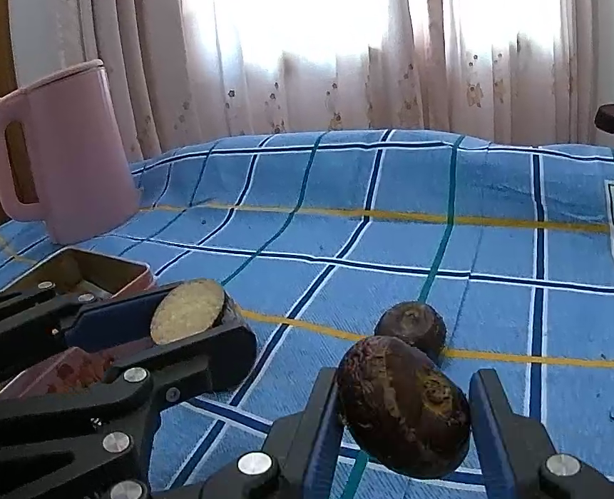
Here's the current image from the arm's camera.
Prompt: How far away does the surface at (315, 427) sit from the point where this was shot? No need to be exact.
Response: Depth: 9 cm.

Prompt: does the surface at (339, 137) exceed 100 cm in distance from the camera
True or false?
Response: false

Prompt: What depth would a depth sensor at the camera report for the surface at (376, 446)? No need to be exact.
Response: Maybe 10 cm.

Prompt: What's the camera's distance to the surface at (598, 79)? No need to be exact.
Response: Its depth is about 192 cm.

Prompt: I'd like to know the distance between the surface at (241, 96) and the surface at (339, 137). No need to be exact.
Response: Straight line: 80 cm.

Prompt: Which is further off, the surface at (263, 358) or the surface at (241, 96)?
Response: The surface at (241, 96) is farther.

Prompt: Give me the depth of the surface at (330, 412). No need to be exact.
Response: Estimated at 10 cm.

